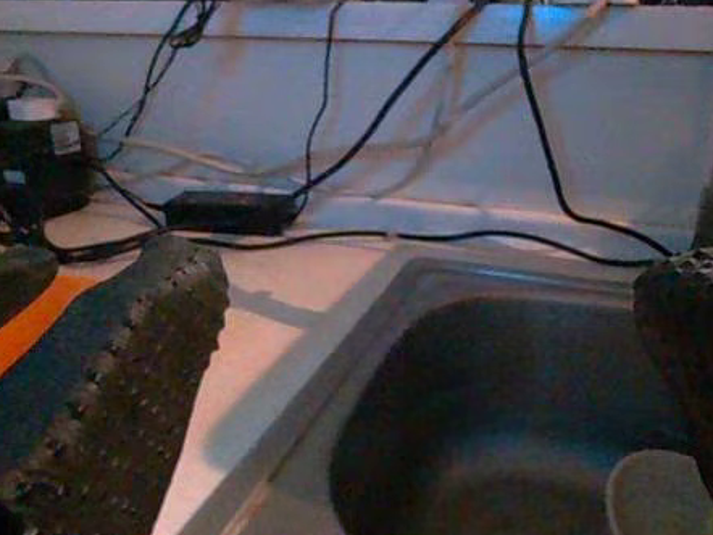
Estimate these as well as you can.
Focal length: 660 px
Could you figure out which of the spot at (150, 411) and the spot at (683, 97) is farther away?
The spot at (683, 97).
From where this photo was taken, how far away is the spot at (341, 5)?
60.1 cm.
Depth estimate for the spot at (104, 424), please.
6.5 cm.
